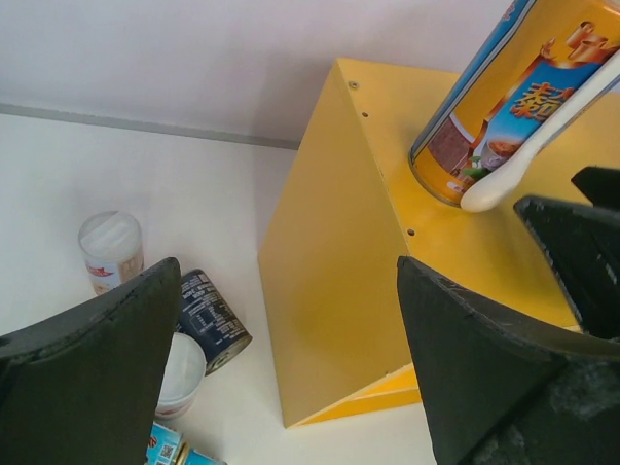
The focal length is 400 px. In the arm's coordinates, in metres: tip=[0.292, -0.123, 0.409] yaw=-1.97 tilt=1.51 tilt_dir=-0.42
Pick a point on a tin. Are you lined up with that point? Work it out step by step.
Tin: pixel (556, 33)
Where the gripper would land if it went straight down: (200, 431)
Error right in the picture ~ 0.106 m
Error up in the picture ~ 0.098 m
Picture right, in the arm's axes = (cos(yaw), sin(yaw)) = (cos(-1.97), sin(-1.97)) = (-0.389, -0.921)
Picture up, in the arm's axes = (-sin(yaw), cos(yaw)) = (0.921, -0.389)
Move = error right * picture right + error up * picture up = 0.106 * (-0.389, -0.921) + 0.098 * (0.921, -0.389) = (0.049, -0.136) m
New position = tip + move = (0.292, -0.123) + (0.049, -0.136) = (0.341, -0.259) m
Distance to move = sqrt(0.049**2 + (-0.136)**2) = 0.145 m
Lined up (within 0.02 m)? 0.145 >= 0.02, so no
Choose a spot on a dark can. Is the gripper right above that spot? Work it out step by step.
Dark can: pixel (207, 320)
Where the gripper would land if it went straight down: (200, 431)
Error right in the picture ~ -0.012 m
Error up in the picture ~ 0.105 m
Picture right, in the arm's axes = (cos(yaw), sin(yaw)) = (cos(-1.97), sin(-1.97)) = (-0.389, -0.921)
Picture up, in the arm's axes = (-sin(yaw), cos(yaw)) = (0.921, -0.389)
Move = error right * picture right + error up * picture up = -0.012 * (-0.389, -0.921) + 0.105 * (0.921, -0.389) = (0.101, -0.030) m
New position = tip + move = (0.292, -0.123) + (0.101, -0.030) = (0.393, -0.153) m
Distance to move = sqrt(0.101**2 + (-0.030)**2) = 0.105 m
Lined up (within 0.02 m)? 0.105 >= 0.02, so no
